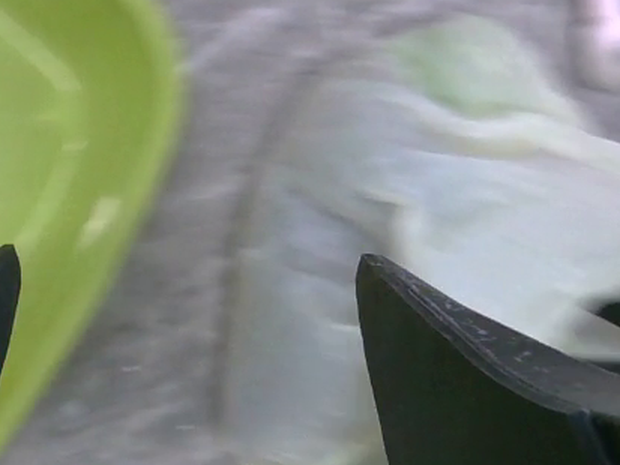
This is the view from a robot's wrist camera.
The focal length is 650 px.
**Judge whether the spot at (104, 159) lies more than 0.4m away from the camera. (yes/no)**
No.

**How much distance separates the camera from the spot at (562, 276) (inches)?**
Around 11.4in.

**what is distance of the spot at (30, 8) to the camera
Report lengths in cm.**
Around 29.5cm.

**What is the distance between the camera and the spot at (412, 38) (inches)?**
Around 15.2in.

